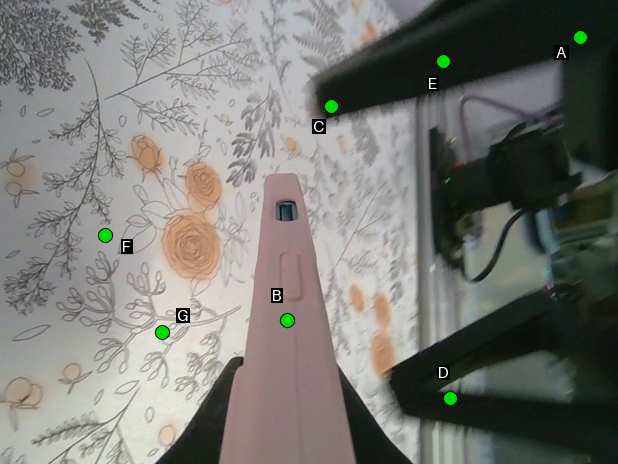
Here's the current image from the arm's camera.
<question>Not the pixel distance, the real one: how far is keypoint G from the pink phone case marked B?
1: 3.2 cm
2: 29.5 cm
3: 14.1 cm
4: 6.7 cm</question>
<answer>3</answer>
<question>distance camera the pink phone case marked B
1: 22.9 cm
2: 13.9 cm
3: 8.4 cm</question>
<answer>3</answer>
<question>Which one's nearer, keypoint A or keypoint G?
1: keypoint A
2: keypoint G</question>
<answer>1</answer>
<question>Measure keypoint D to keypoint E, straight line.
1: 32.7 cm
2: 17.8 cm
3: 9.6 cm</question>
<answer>3</answer>
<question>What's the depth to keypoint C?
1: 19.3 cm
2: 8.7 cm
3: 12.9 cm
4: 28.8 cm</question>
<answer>2</answer>
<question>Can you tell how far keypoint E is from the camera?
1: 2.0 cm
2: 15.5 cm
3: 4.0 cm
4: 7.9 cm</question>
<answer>4</answer>
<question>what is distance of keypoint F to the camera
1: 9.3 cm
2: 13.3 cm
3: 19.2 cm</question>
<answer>3</answer>
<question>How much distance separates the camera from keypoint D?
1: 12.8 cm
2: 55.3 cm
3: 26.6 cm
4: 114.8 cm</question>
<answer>1</answer>
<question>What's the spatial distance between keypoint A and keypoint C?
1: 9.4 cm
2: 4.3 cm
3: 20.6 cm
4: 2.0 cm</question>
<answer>2</answer>
